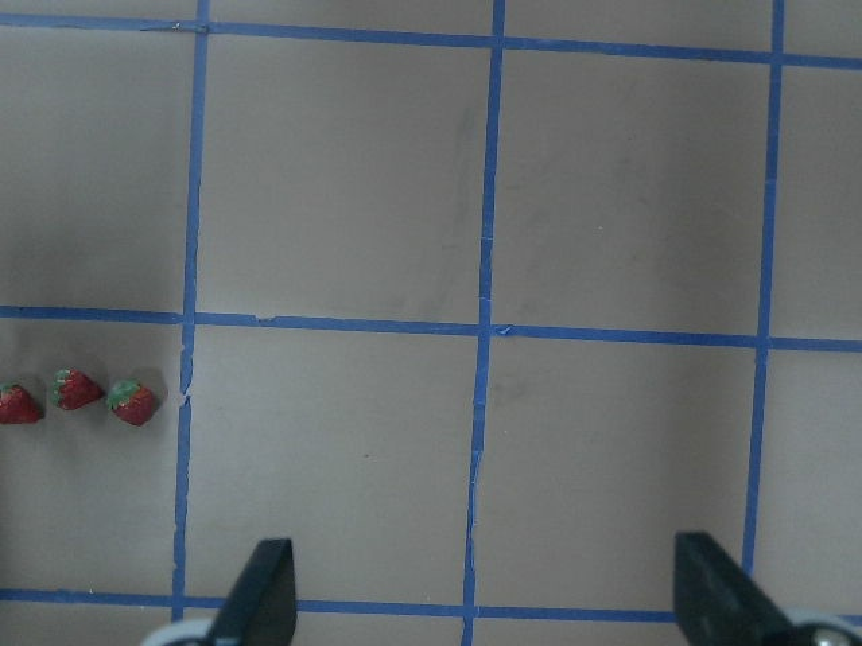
how far till the fingertips are even with the strawberry at (73, 389)
(Unit: inches) Digits only.
12.7
Relative to my fingertips, how far to the side is the strawberry at (73, 389)? (Unit: inches) Digits only. Count right as positive.
-11.6
